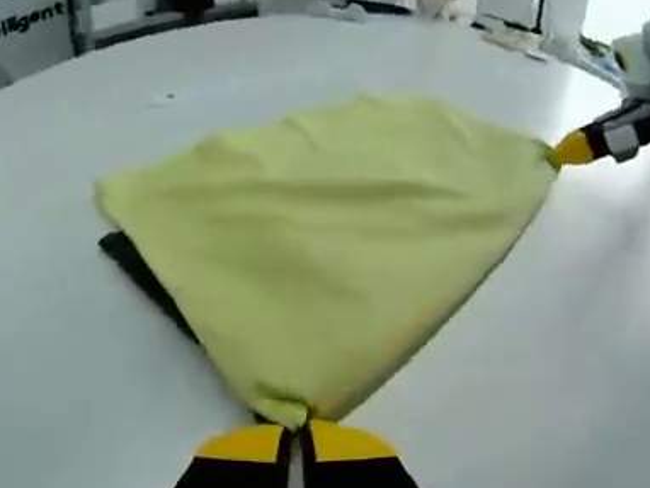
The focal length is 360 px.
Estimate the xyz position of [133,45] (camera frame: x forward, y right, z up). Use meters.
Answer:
(0.684, -0.445, 0.489)

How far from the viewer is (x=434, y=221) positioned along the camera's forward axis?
216 millimetres

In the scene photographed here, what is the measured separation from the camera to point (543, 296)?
18.4 cm

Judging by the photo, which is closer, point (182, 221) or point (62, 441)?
point (62, 441)

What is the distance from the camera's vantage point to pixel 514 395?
0.453 feet

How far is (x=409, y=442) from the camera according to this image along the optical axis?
0.12m

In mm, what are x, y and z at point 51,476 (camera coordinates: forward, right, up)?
(90, -108, -93)

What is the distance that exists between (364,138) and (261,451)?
26.0 centimetres

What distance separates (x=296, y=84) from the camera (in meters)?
0.42

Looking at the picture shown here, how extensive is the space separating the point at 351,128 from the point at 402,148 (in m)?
0.05

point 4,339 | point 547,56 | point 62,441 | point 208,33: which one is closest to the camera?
point 62,441

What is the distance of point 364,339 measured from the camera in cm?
15.1

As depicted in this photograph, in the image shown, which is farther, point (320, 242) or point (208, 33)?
point (208, 33)

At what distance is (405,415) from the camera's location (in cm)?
13.1

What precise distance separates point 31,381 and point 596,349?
298 mm

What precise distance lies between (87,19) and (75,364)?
6.506 ft

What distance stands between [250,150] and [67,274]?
157mm

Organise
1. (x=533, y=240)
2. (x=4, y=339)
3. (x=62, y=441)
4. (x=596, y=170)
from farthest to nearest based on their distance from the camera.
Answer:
(x=596, y=170) → (x=533, y=240) → (x=4, y=339) → (x=62, y=441)

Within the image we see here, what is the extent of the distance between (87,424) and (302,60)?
0.55 meters

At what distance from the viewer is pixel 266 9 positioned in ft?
6.17

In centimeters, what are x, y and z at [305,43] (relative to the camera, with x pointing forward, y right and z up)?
(62.9, -3.1, 39.3)

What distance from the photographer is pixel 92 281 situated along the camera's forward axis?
0.17m

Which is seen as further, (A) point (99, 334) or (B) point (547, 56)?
(B) point (547, 56)
